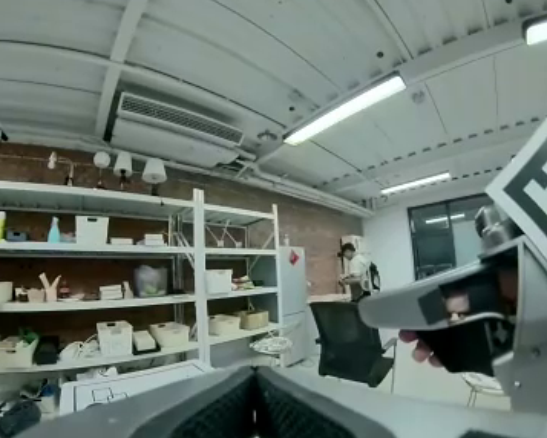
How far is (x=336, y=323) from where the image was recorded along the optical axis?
4.981 feet

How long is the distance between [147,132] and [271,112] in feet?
4.23

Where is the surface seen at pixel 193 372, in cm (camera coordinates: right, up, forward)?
(-32.2, -63.3, 78.9)

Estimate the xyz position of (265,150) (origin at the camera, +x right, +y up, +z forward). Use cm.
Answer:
(-9.1, 89.1, 301.9)

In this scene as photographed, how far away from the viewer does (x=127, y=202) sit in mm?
1759

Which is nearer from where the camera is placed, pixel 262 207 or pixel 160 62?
pixel 160 62

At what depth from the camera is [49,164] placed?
50.80 inches

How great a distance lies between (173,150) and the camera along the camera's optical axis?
94.66 inches

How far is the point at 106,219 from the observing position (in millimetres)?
1535

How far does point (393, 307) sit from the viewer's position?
154 millimetres

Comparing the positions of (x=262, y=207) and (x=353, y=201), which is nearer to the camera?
(x=262, y=207)

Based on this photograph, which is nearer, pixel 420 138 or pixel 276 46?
pixel 276 46

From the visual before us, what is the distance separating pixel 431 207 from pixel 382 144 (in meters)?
2.87

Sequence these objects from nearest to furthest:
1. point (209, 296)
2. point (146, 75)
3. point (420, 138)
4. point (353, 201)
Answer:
point (146, 75) → point (209, 296) → point (420, 138) → point (353, 201)

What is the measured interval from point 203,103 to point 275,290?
2114 millimetres

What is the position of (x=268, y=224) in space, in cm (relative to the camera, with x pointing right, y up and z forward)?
(-6.7, -7.8, 350.2)

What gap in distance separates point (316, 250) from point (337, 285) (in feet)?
3.10

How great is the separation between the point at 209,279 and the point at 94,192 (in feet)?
3.91

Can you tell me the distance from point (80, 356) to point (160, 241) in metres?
1.09

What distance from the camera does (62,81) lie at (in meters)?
1.47

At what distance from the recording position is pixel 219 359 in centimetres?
230.0

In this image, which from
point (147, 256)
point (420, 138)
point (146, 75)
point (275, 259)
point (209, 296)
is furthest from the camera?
point (420, 138)

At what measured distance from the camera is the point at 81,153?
197.7 cm
